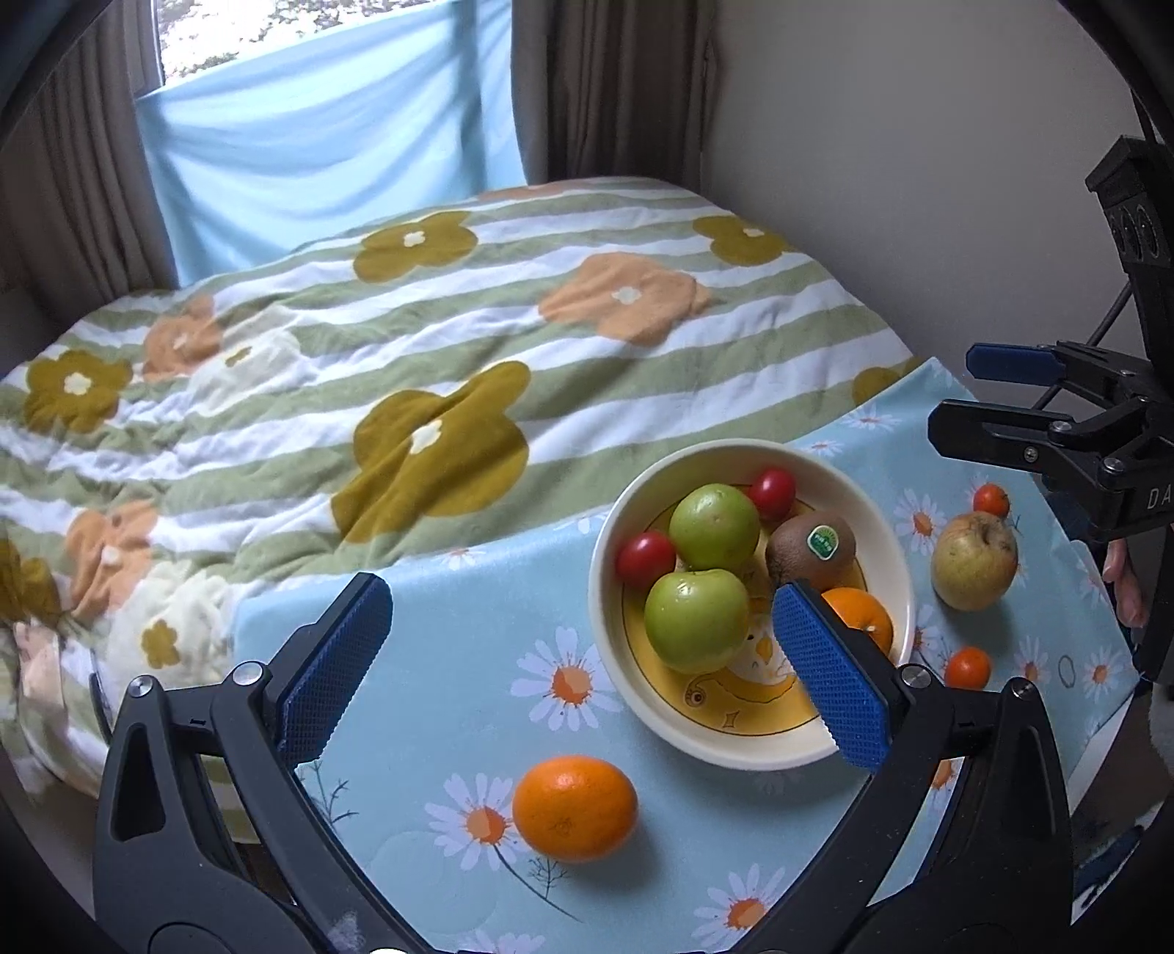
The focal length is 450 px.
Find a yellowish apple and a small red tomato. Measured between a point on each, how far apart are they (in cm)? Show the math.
Yellowish apple: pixel (960, 561), depth ≈ 21.1 cm
Small red tomato: pixel (646, 558), depth ≈ 23.2 cm
Gap across the image ≈ 21.2 cm
Depth gap = 23.2 − 21.1 = 2.1 cm
Straight-line distance = √(gap across the image² + depth gap²) = √(21.2² + 2.1²) = 21.3 cm
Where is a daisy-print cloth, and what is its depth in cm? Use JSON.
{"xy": [486, 680], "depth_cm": 22.0}
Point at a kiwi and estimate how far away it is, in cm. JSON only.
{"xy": [813, 548], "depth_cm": 22.4}
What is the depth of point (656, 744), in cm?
20.0
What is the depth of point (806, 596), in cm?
9.4
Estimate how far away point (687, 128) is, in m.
1.080
